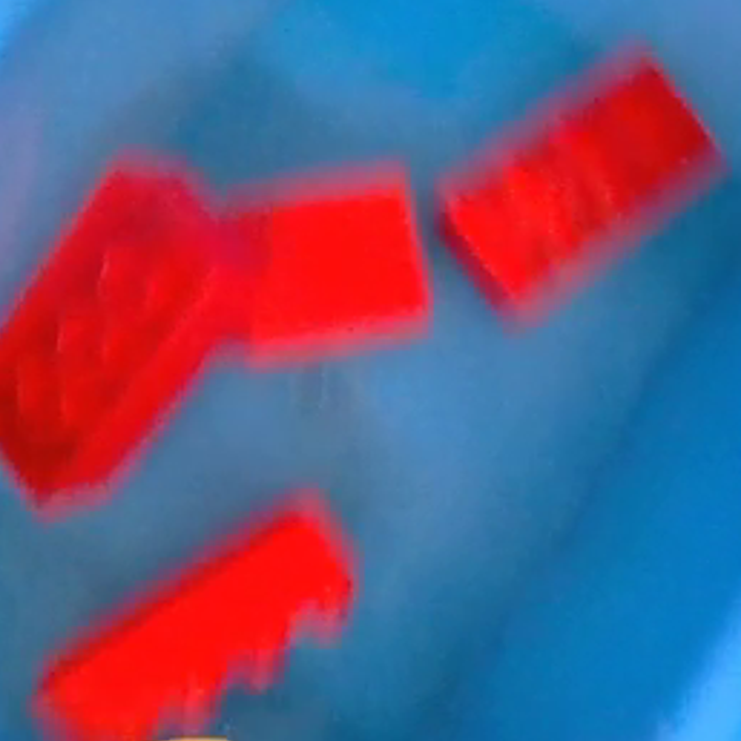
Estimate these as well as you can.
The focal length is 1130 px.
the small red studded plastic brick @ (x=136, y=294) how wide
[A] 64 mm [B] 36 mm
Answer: B
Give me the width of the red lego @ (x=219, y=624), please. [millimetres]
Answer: 23 mm
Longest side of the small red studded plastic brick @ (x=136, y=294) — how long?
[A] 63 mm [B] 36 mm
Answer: A
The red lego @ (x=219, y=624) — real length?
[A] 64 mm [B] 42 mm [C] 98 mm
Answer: A
